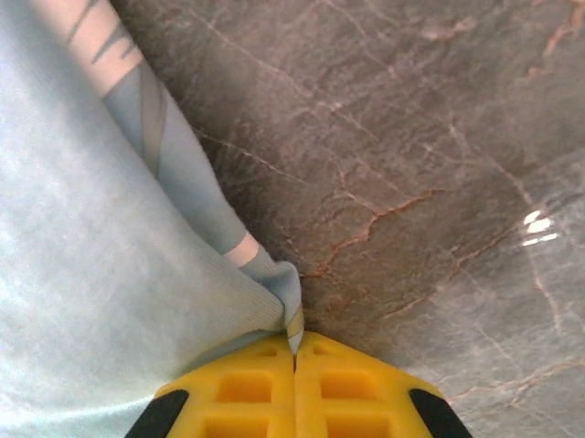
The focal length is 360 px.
The spot at pixel <28, 52> sits 2.4 inches from the camera.
The spot at pixel <452, 276> appears at a camera distance of 2.9 inches.
Measured point to point, the spot at pixel <328, 331> and the spot at pixel <362, 153> are 1.8 inches apart.
Looking at the spot at pixel <328, 331> and the spot at pixel <137, 75>, the one further back is the spot at pixel <328, 331>.
The spot at pixel <362, 153> lies at roughly 2.6 inches from the camera.
Measured from the camera, the spot at pixel <463, 319> is 3.0 inches away.
The estimated depth of the spot at pixel <441, 265> from the camera is 2.8 inches.
